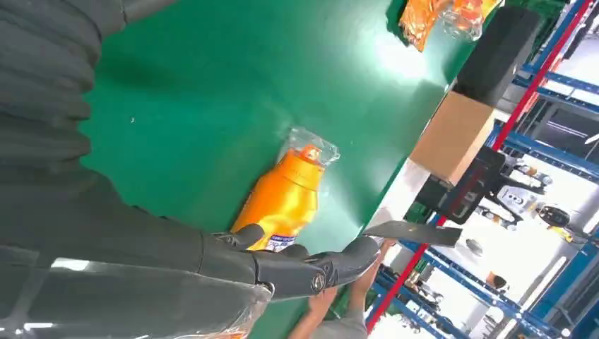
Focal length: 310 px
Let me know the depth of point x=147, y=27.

19 centimeters

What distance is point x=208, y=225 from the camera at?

33 centimeters

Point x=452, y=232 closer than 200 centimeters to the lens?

yes

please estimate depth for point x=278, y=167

32 centimeters

